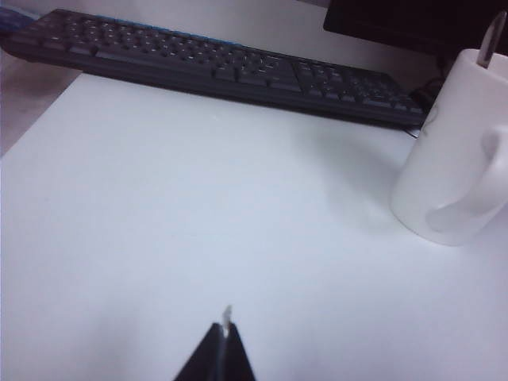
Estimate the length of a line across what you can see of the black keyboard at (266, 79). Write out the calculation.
Actual size ≈ 43.5 cm
Edges: (17, 29), (420, 110)
Size in the image = √((420 - 17)² + (110 - 29)²) = 411 px
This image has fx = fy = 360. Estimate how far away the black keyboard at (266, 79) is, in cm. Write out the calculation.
Depth = focal length · actual size / size in the image = 360 · 43.5 / 411 = 38.1 cm
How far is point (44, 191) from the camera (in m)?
0.224
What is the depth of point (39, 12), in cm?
53.6
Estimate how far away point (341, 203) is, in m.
0.286
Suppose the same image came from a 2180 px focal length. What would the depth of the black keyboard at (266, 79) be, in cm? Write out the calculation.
Depth = focal length · actual size / size in the image = 2180 · 43.5 / 411 = 230.7 cm
